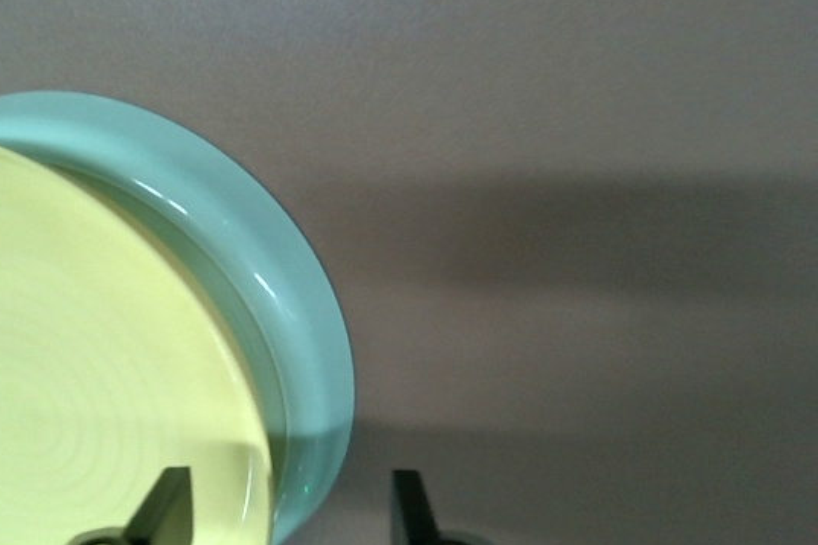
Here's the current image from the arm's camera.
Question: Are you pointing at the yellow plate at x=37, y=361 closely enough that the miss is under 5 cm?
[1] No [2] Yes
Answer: 1

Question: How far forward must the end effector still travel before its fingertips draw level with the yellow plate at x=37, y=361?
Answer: 0.032 m

